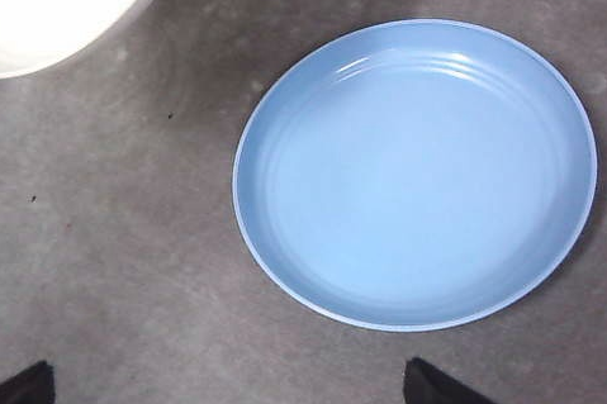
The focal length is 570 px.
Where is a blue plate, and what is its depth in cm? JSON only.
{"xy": [415, 170], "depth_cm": 34.6}
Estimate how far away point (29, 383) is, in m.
0.110
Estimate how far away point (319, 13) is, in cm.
41.9
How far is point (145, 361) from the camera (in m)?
0.359
